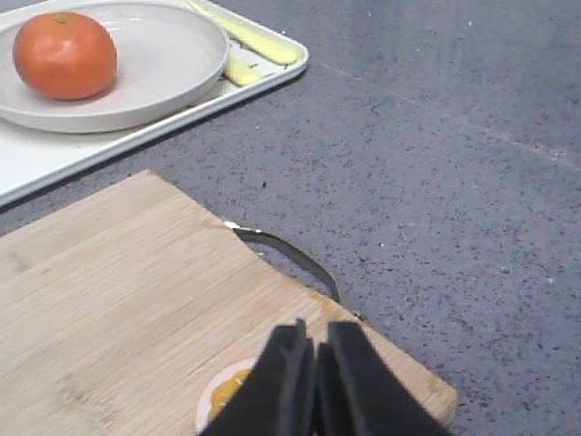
- Give me the depth of pixel x=23, y=433. Say it as you would aloud.
- Twenty-eight centimetres
- farther from camera: pixel x=265, y=146 or pixel x=568, y=309?
- Pixel x=265, y=146
- Checking: how far is pixel x=456, y=71 from pixel x=568, y=309? Say it as you would aloud.
- Twenty-seven centimetres
- Could you estimate how far pixel x=344, y=216 is from the camera? Say it as you would aloud.
- Forty centimetres
- Which one is less deep in the scene, pixel x=459, y=32 or pixel x=291, y=227?
- Pixel x=291, y=227
- what depth is pixel x=456, y=71 at
Say it as you would aloud.
- Fifty-five centimetres
